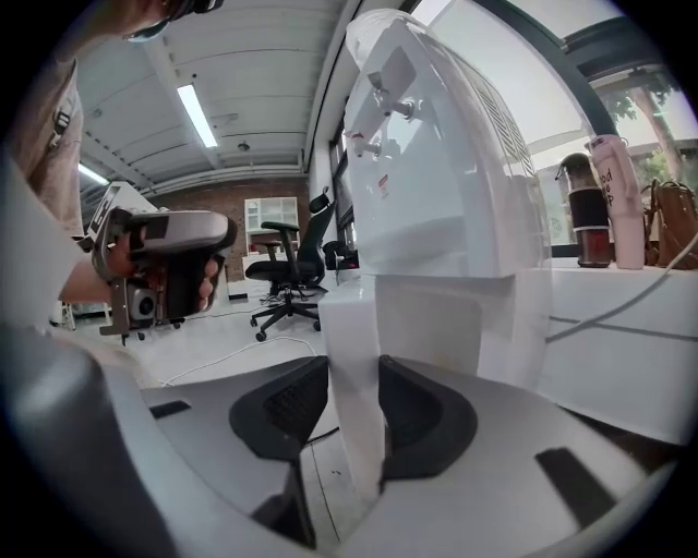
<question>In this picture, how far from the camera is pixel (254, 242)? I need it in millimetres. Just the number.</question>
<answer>2846</answer>
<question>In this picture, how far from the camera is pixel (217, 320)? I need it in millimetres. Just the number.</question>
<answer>1461</answer>
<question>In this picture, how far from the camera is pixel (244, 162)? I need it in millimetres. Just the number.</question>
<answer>2653</answer>
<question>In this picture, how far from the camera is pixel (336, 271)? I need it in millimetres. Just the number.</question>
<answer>1721</answer>
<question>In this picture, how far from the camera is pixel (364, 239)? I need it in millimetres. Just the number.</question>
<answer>335</answer>
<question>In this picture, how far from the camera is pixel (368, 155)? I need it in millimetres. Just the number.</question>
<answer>313</answer>
